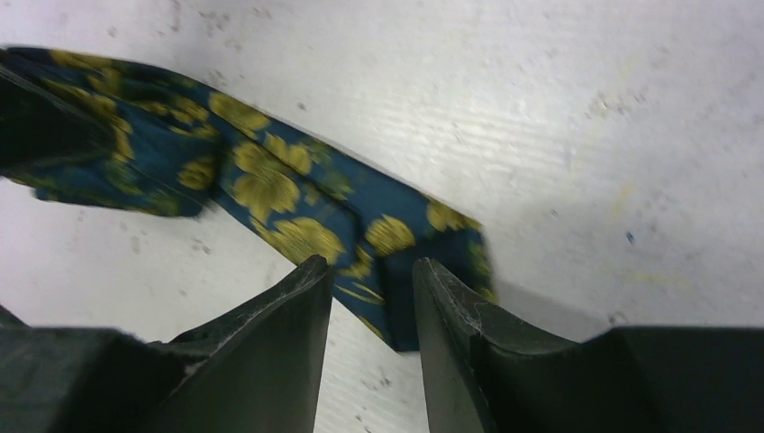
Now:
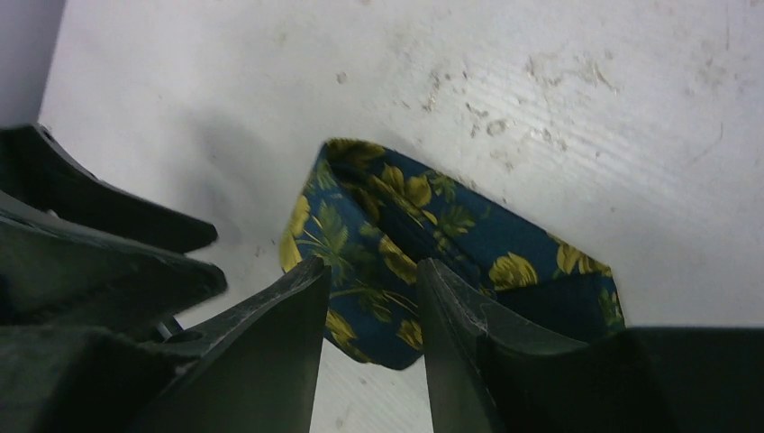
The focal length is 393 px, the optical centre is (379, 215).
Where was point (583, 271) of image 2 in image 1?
moved
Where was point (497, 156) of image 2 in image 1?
[229, 43]
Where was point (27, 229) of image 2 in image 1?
out of view
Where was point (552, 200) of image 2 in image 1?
[272, 60]
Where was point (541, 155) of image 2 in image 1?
[256, 29]
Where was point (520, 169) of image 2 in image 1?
[246, 46]
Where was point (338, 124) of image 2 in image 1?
hidden
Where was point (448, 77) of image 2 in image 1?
out of view
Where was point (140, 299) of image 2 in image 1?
out of view
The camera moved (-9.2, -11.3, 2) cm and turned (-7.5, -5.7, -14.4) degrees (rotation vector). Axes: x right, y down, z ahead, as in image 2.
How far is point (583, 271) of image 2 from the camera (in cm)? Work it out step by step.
In image 1: it moved, so can't triangulate
Depth by eye: about 17.2 cm
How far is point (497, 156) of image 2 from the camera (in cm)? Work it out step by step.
In image 1: (229, 43)
Lens distortion: small
Without the rotation = (229, 43) rotated by (7.5, 5.7, 14.4) degrees = (318, -46)
Shift in y = -46 - 156 = -202 px
Pixels from centre = -46 - 215 = -261 px
Depth = (focal length * move down - pixels from centre * move ahead) / shift = (393 * (-11.3) - (-261) * 2) / (-202) = (-4440.9 - (-522)) / (-202) = -3918.9 / (-202) = 19.4 cm
